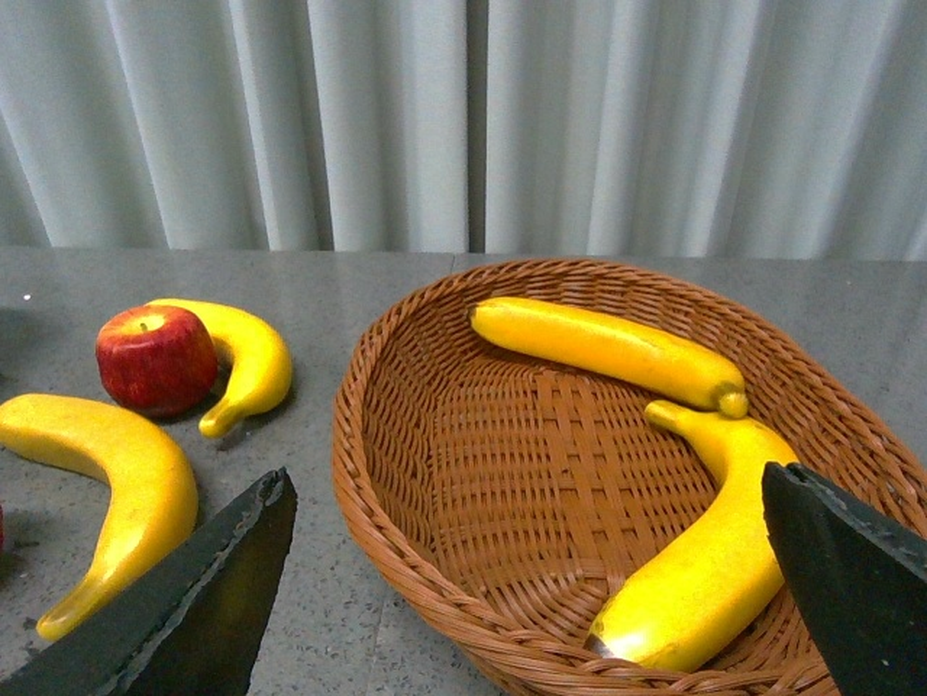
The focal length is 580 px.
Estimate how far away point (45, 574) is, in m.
0.274
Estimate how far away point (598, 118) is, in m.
0.595
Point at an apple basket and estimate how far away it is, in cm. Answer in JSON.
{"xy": [507, 482], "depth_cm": 31.3}
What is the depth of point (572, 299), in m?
0.432
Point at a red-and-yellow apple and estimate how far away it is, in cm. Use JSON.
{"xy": [155, 351], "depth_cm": 34.8}
